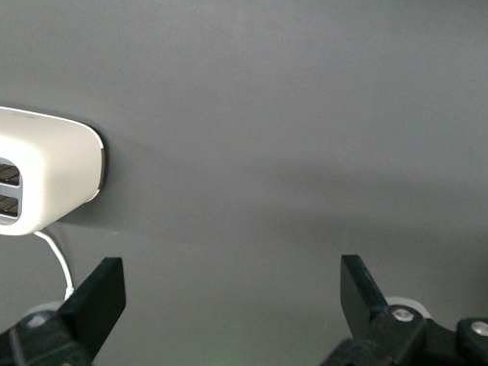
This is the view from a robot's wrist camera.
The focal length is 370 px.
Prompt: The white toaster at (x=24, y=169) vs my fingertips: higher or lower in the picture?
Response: higher

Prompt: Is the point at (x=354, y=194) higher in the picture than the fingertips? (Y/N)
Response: Y

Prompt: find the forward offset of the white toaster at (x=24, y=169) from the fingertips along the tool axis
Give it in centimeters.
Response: 28 centimeters

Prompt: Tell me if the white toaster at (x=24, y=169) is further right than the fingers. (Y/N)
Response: N

